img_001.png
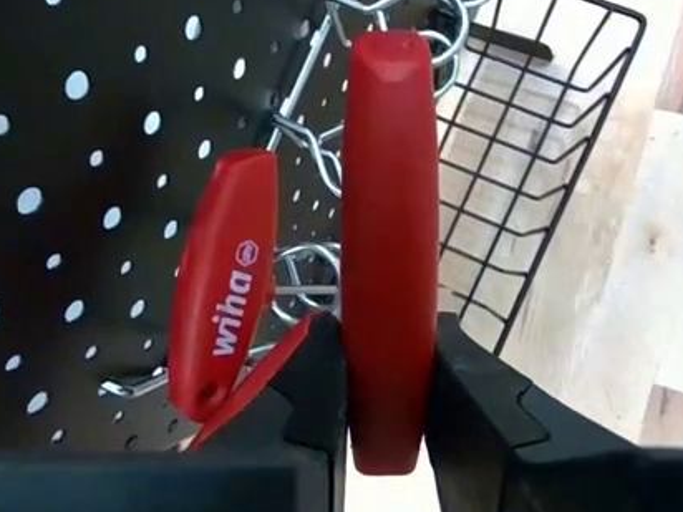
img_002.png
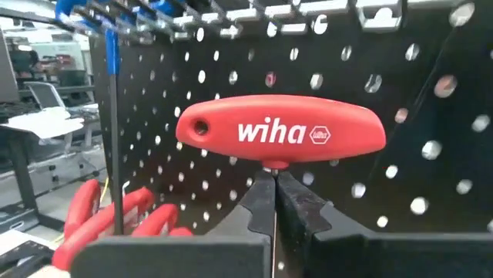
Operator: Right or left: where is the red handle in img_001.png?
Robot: Left
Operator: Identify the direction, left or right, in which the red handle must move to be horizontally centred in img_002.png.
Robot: Right
